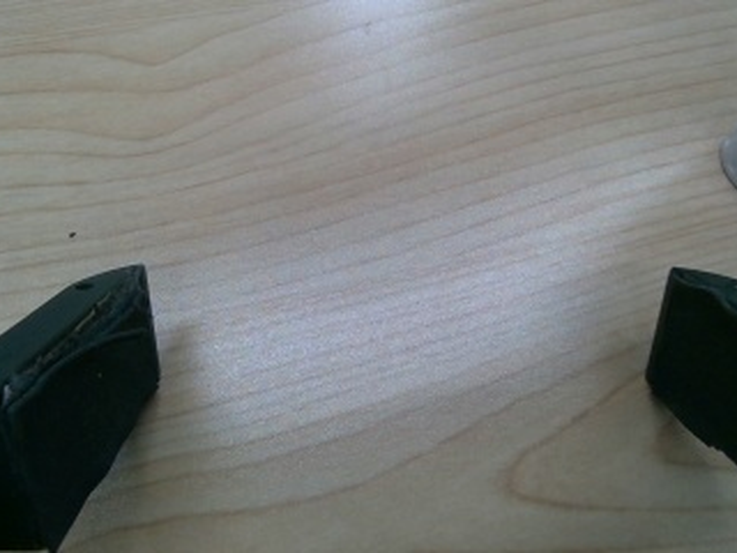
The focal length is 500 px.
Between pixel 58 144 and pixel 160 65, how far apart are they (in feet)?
0.106

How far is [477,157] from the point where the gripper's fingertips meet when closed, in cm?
3.6

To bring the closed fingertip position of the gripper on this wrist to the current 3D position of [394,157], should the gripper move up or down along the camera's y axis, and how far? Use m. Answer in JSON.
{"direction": "up", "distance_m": 0.030}

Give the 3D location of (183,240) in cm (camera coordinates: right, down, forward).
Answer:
(-4.0, -0.8, 10.7)

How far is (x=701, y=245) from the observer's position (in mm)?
110

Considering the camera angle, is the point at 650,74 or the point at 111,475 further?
the point at 650,74

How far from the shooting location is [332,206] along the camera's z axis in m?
0.112

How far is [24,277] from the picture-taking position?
0.102m

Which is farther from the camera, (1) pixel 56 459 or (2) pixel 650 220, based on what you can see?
(2) pixel 650 220

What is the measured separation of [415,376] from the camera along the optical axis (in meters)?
0.097

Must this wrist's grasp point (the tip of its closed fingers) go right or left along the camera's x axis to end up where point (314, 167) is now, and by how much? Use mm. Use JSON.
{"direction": "left", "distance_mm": 18}

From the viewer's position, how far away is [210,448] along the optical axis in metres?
0.091

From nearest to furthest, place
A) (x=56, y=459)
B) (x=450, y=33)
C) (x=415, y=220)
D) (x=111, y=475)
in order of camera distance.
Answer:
(x=56, y=459)
(x=111, y=475)
(x=415, y=220)
(x=450, y=33)

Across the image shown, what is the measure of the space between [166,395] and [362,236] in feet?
0.167

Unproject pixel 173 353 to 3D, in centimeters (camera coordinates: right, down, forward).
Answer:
(-3.8, 1.5, 9.7)

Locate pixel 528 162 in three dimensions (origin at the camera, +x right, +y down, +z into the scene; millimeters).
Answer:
(37, -27, 118)

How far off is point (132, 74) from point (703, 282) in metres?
0.132

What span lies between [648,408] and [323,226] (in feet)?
0.242

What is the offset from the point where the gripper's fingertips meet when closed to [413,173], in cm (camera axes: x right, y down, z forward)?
(0.5, -2.6, 0.4)

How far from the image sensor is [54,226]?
107 millimetres

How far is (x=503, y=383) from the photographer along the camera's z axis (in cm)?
9.7

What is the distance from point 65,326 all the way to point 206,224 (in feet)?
0.158

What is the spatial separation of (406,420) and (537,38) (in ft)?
0.349

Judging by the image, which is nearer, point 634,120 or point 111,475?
point 111,475

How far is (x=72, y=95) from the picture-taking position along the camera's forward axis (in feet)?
0.402

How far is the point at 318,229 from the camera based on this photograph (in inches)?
4.30

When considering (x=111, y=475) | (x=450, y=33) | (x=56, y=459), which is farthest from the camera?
(x=450, y=33)
